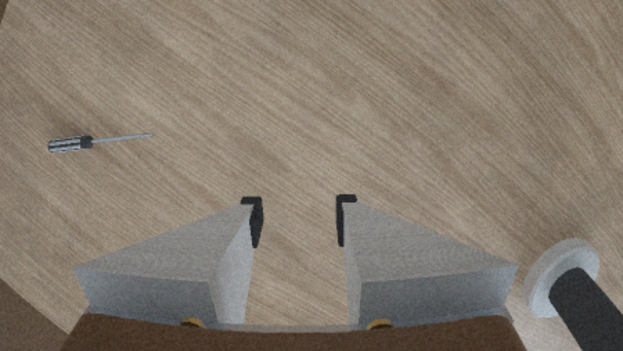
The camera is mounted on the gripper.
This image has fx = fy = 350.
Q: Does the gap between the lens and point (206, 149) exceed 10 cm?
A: Yep.
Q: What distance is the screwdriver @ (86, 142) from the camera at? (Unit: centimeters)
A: 23.7 cm.
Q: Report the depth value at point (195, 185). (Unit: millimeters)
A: 258 mm.
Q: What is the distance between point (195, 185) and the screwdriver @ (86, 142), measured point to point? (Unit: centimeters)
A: 9.7 cm.
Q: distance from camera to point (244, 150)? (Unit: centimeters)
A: 24.6 cm.
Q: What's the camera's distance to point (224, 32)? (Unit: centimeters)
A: 21.4 cm.
